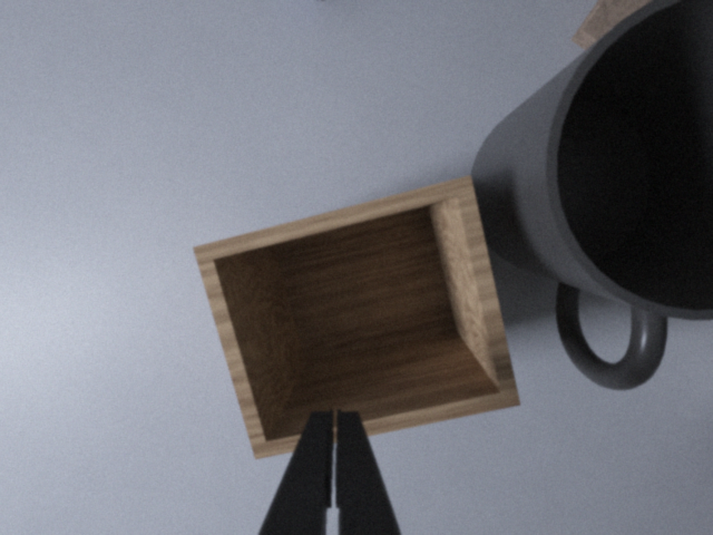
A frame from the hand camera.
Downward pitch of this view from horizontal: 82 deg
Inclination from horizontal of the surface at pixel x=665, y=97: 90 deg
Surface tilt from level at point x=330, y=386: 90 deg
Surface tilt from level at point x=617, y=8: 0 deg
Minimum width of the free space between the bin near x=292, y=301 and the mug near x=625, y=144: 1.6 cm
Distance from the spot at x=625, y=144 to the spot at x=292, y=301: 18.8 cm
